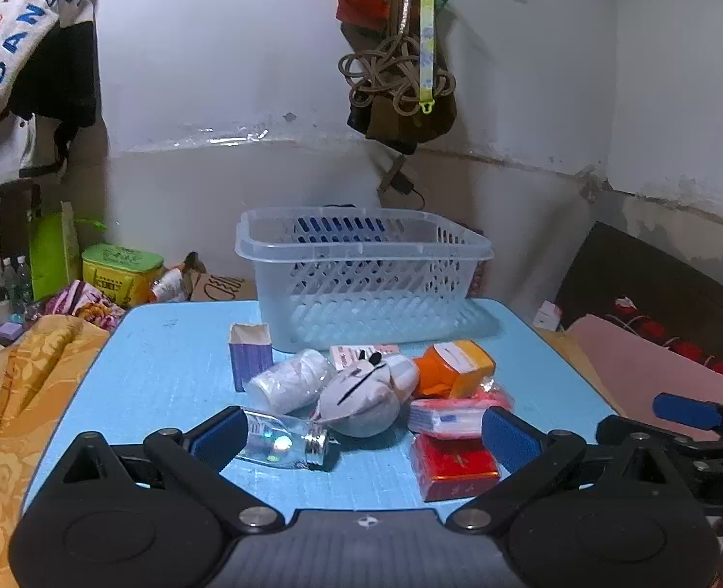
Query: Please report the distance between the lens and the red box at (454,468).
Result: It's roughly 22.4 cm from the lens.
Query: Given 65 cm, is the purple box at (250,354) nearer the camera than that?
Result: Yes
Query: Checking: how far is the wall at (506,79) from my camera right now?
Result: It's about 98.4 cm away.
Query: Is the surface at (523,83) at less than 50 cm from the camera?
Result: No
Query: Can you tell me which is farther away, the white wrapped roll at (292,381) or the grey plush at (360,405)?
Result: The white wrapped roll is further away.
